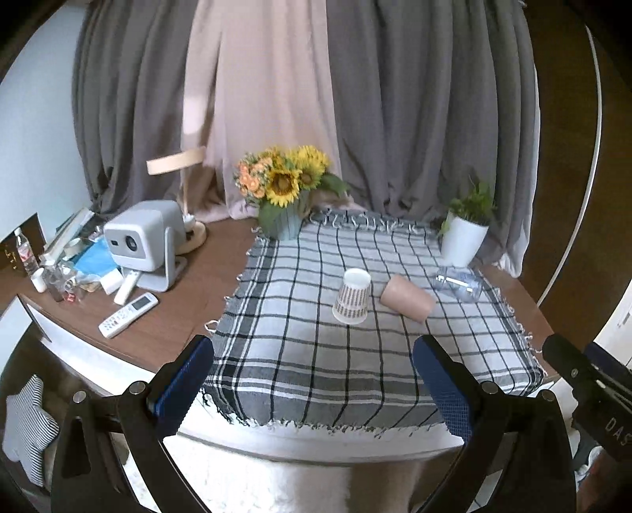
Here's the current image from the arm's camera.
An instruction says 'move ___ from the striped paper cup at pixel <352, 295> to reach the remote control' in the camera's view. Which word would make it wrong, right or left? right
If this photo were printed on thin paper and held up to a light, would the remote control look to the left or right of the white potted plant when seen from the front? left
Sweeping the gripper from the image's right edge toward its left edge, which object does it meet first, the white potted plant or the striped paper cup at pixel <352, 295>? the white potted plant
If the arm slides the pink cup at pixel <406, 301> to the right in the image, does that move it toward or away from the grey projector? away from
Left or right: which direction should I push the grey projector to close its gap with the photo's centre line? right
